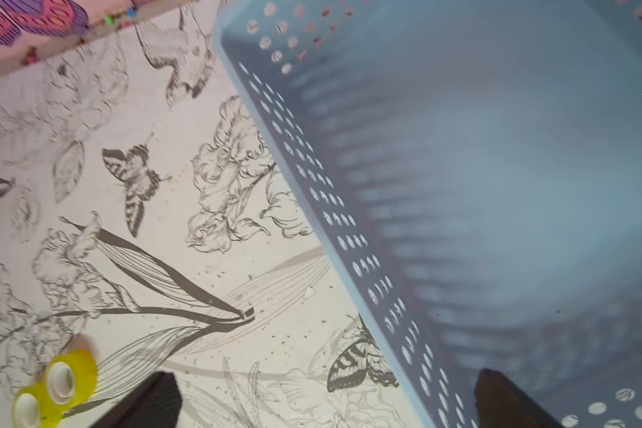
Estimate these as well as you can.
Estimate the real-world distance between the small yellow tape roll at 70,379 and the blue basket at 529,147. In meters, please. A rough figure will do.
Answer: ~0.43 m.
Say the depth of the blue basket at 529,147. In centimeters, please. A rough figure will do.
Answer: ~21 cm.
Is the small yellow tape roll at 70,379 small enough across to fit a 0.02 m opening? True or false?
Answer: False.
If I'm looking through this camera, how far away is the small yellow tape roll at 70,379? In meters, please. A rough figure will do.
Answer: ~0.30 m.
